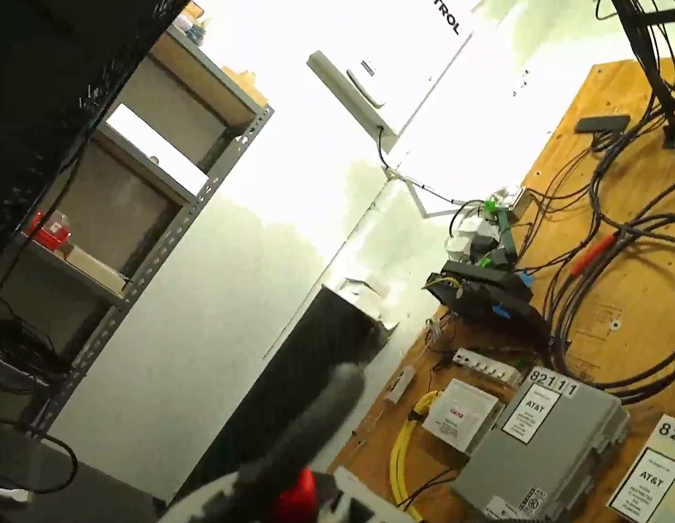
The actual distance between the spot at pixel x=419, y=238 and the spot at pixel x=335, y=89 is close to 0.7m.
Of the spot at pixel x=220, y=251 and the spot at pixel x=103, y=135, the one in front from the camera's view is the spot at pixel x=103, y=135.
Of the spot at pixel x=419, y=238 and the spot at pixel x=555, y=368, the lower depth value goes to the spot at pixel x=555, y=368.
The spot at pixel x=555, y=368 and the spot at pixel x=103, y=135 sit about 1.4m from each other.
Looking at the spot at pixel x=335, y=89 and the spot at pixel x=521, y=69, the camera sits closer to the spot at pixel x=335, y=89.
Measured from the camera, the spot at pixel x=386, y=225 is 2.1m away.
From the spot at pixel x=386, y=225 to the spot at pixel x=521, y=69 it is 1.0m.
